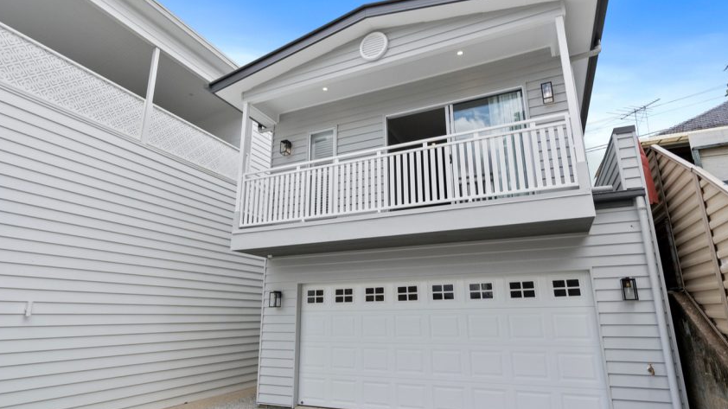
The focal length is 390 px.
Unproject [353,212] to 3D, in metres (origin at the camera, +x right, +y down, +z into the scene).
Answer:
(-0.15, 0.11, 5.30)

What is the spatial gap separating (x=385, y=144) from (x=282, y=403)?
444 centimetres

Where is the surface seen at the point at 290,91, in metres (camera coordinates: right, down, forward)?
(-1.25, -1.92, 6.60)

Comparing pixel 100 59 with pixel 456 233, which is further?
pixel 100 59

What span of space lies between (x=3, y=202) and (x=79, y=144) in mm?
1273

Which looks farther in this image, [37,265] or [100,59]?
[100,59]

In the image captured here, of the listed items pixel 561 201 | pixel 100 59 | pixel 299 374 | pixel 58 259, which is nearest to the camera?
pixel 561 201

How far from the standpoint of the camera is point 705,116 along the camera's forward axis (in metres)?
10.6

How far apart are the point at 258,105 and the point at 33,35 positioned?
447 cm

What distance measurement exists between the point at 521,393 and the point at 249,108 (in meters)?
6.17

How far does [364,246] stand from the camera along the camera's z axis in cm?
580

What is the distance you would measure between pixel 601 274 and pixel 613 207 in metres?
0.84

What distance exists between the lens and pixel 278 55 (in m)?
6.45

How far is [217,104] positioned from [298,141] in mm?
3435

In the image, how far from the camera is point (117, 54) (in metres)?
7.81

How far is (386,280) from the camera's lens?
19.5ft

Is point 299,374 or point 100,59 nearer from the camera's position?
point 299,374

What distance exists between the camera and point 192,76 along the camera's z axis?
8.42m

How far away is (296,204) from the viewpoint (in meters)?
5.72

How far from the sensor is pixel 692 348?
418 centimetres

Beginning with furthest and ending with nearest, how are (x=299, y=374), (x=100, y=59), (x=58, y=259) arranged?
(x=100, y=59) > (x=299, y=374) > (x=58, y=259)

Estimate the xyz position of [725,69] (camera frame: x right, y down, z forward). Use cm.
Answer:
(408, -152, 439)

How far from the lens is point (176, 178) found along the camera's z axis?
7028mm
